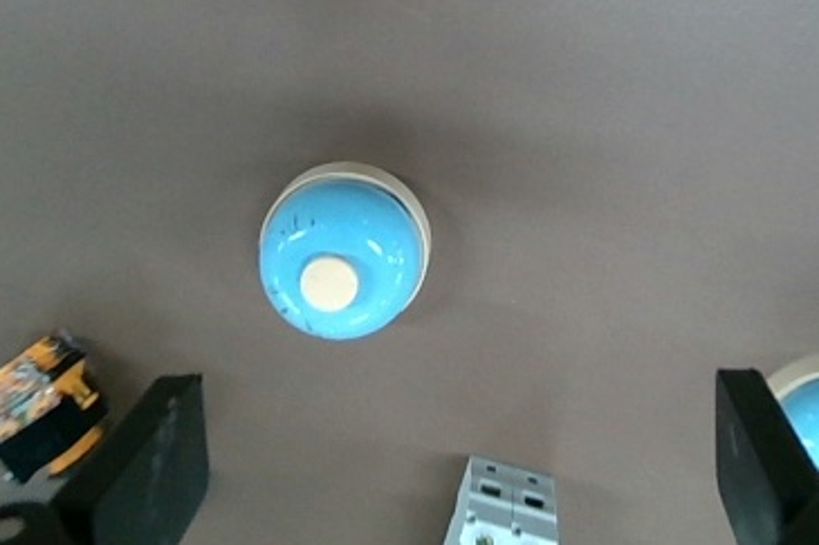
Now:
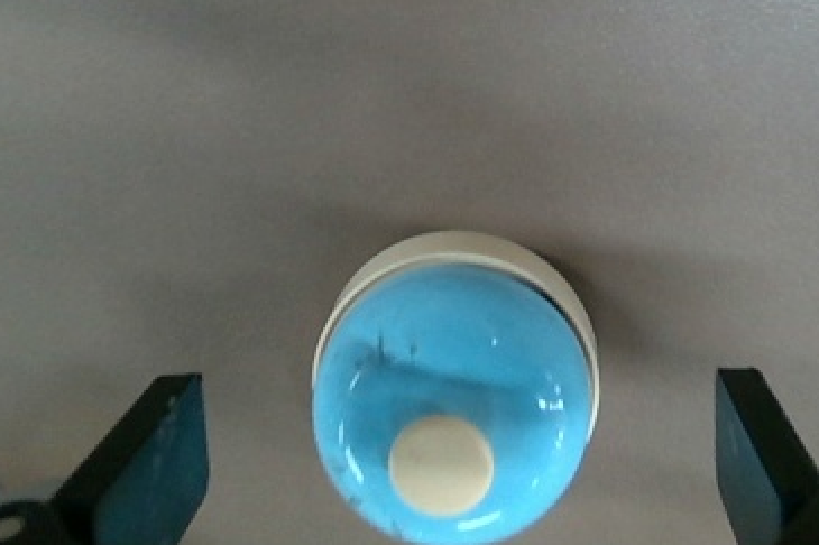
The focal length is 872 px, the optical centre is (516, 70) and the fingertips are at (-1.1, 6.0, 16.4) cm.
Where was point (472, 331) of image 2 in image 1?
[350, 215]
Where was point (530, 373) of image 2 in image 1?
[382, 236]
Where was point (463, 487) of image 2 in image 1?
[342, 294]
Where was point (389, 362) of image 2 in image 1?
[300, 230]
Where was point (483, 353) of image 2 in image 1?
[356, 226]
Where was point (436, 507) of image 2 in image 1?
[326, 305]
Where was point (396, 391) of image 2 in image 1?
[304, 246]
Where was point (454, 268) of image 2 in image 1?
[341, 181]
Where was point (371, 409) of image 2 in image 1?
[290, 255]
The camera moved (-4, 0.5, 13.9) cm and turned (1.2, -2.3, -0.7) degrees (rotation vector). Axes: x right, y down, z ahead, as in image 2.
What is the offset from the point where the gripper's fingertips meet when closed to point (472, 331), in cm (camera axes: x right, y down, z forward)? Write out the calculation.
Match in image 1: (350, 215)
Lens distortion: small
Without the rotation = (350, 215) rotated by (-1.2, 2.3, 0.7) degrees = (384, 231)
Shift in y = 231 - 331 = -100 px
Pixels from centre = 231 - 70 = 161 px
Depth = (focal length * move down - pixels from centre * move ahead) / shift = (872 * 0.5 - 161 * 13.9) / (-100) = (436 - 2237.9) / (-100) = -1801.9 / (-100) = 18.0 cm
Right of the camera = (x - centre x) * depth / focal length = (472 - 516) * 18.0 / 872 = -0.9 cm
Down from the camera = (y - centre y) * depth / focal length = (331 - 70) * 18.0 / 872 = 5.4 cm
From the fingertips = (right, down, depth) - fingertips = (-0.9, 5.4, 18.0) - (-1.1, 6.0, 16.4) = (0.2, -0.6, 1.6) cm
If I closed now, would that point be between the fingertips? no
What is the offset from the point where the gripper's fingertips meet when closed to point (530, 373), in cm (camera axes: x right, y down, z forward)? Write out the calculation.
Match in image 1: (382, 236)
Lens distortion: small
Without the rotation = (382, 236) rotated by (-1.2, 2.3, 0.7) degrees = (415, 253)
Shift in y = 253 - 373 = -120 px
Pixels from centre = 253 - 70 = 183 px
Depth = (focal length * move down - pixels from centre * move ahead) / shift = (872 * 0.5 - 183 * 13.9) / (-120) = (436 - 2543.7) / (-120) = -2107.7 / (-120) = 17.6 cm
Right of the camera = (x - centre x) * depth / focal length = (530 - 516) * 17.6 / 872 = 0.3 cm
Down from the camera = (y - centre y) * depth / focal length = (373 - 70) * 17.6 / 872 = 6.1 cm
From the fingertips = (right, down, depth) - fingertips = (0.3, 6.1, 17.6) - (-1.1, 6.0, 16.4) = (1.4, 0.1, 1.2) cm
If I closed now, would that point be between the fingertips? maybe
